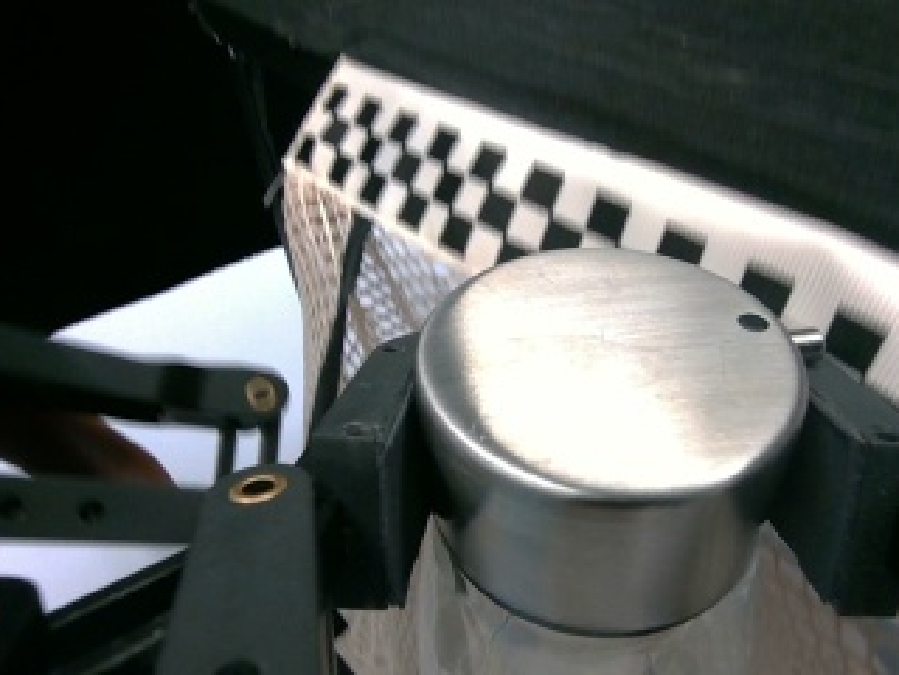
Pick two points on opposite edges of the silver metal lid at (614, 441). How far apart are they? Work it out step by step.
True size: about 4.0 cm
Endpoints: (431, 441), (788, 441)
Size in the image = 788 - 431 = 357 px
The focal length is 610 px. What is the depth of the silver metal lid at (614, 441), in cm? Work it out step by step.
Depth = focal length * true size / size in the image = 610 * 4.0 / 357 = 6.8 cm
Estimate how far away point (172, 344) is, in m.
0.402
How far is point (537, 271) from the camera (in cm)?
9.0
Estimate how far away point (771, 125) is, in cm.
13.6
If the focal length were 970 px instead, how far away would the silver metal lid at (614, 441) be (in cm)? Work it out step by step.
Depth = focal length * true size / size in the image = 970 * 4.0 / 357 = 10.9 cm
